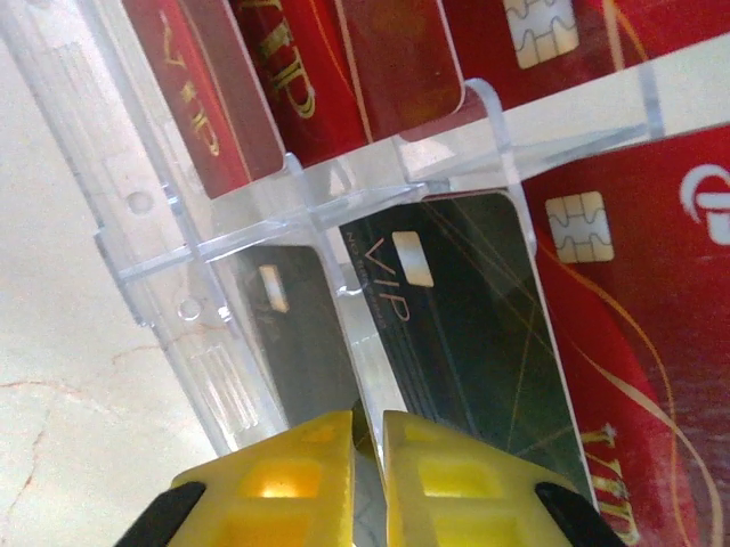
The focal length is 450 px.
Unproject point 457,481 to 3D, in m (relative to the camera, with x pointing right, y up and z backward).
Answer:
(0.016, -0.034, -0.073)

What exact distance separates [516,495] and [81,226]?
13.7 centimetres

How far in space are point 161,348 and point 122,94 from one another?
3.11 inches

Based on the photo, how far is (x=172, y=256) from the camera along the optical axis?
0.14 meters

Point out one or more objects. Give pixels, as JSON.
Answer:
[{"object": "clear plastic slotted tray", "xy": [159, 268]}]

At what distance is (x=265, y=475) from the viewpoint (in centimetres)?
7.2

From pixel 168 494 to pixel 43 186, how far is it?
0.366 ft

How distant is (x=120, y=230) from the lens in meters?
0.14

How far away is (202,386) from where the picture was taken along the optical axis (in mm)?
151

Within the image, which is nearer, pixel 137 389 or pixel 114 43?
pixel 114 43

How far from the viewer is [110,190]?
134 mm

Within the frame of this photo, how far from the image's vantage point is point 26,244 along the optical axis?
133 millimetres

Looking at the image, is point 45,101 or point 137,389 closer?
point 45,101

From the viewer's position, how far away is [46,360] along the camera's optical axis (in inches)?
5.53

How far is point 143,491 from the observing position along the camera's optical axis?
6.12 inches

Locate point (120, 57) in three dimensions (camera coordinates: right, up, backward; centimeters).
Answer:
(-6.9, 6.2, -12.6)

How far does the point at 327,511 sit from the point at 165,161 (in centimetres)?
11.2
